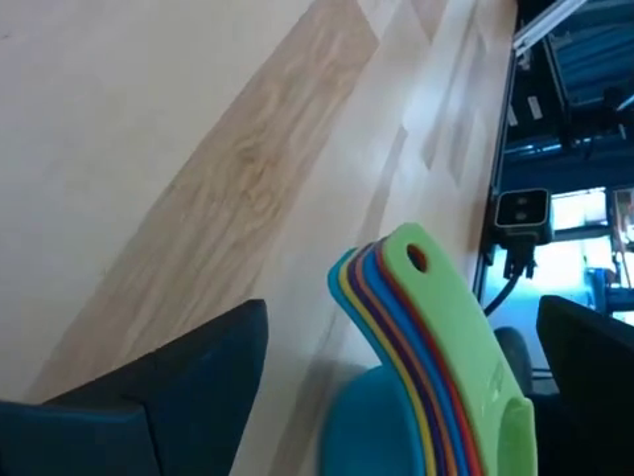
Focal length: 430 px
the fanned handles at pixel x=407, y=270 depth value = 13.7 cm
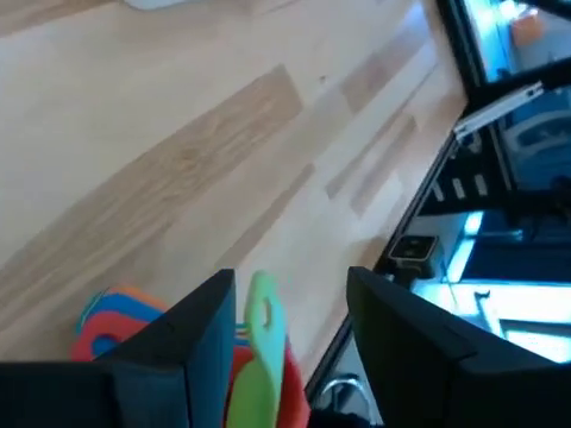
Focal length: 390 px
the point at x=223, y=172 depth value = 28.3 cm
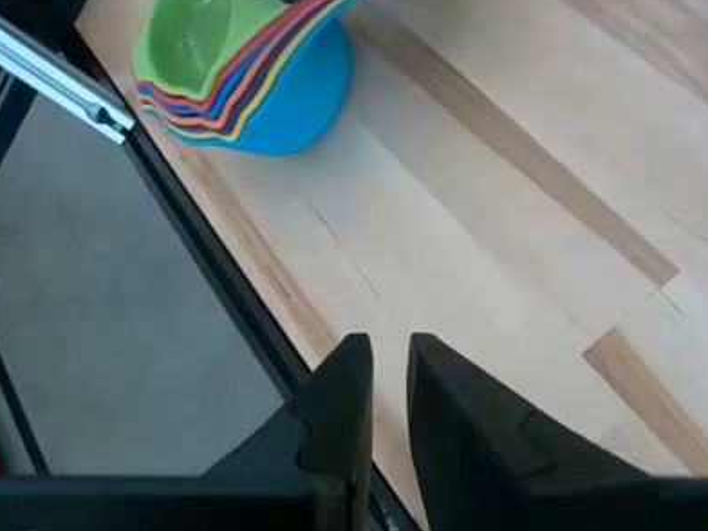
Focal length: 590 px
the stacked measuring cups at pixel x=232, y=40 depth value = 21.8 cm
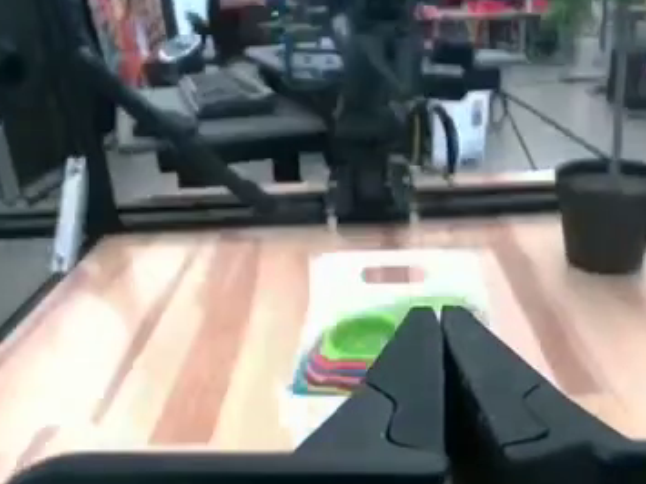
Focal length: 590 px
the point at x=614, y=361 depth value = 47.3 cm
